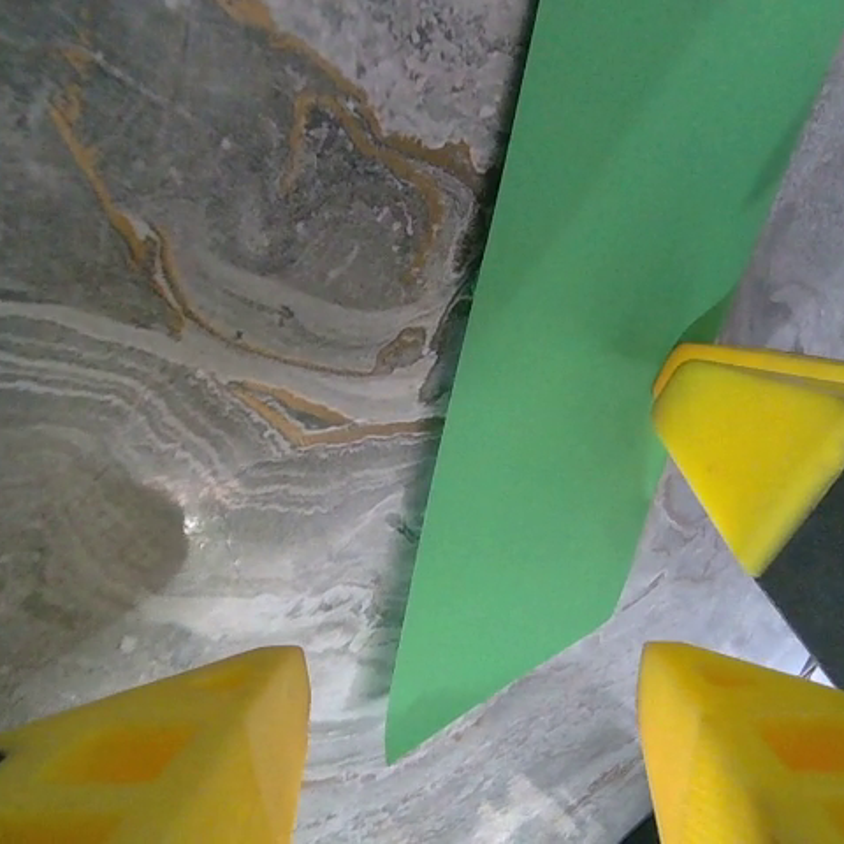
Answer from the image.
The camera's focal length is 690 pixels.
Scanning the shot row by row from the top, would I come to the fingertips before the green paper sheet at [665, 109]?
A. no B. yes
A.
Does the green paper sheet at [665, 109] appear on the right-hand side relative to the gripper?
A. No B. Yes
B.
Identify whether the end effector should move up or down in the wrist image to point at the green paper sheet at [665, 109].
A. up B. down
A.
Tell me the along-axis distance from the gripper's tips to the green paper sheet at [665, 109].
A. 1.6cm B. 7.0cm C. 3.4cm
B.
